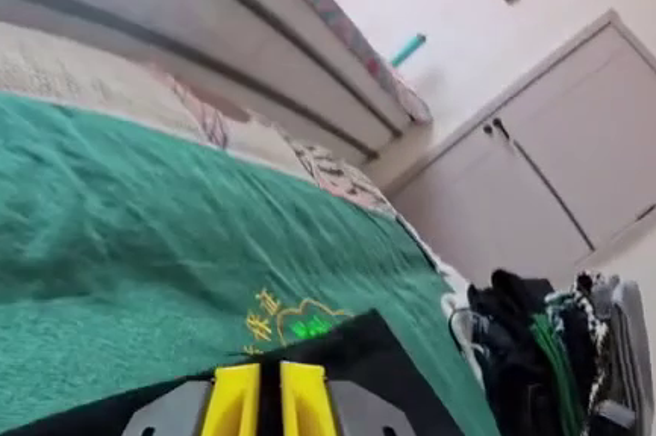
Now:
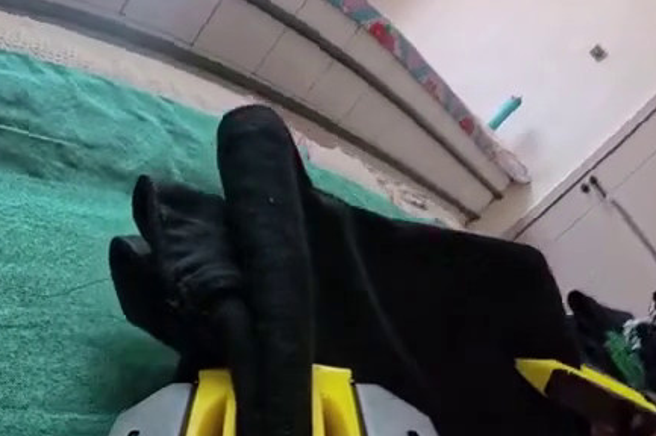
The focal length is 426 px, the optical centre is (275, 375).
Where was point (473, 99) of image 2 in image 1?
[375, 36]
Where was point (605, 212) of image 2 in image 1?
[508, 154]
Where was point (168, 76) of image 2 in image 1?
[58, 57]
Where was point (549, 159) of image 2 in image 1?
[452, 99]
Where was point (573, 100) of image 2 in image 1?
[480, 41]
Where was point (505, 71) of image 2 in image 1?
[411, 9]
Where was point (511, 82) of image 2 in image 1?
[416, 20]
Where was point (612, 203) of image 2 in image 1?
[515, 145]
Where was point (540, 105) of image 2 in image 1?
[445, 44]
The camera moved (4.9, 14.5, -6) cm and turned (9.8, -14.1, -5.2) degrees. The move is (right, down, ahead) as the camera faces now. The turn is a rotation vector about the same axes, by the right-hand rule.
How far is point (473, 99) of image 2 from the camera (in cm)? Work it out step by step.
In image 1: (375, 36)
Lens distortion: too large to triangulate
Estimated depth ≈ 243.7 cm
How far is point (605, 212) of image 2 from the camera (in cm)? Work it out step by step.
In image 1: (508, 154)
Lens distortion: too large to triangulate
Estimated depth ≈ 205.3 cm
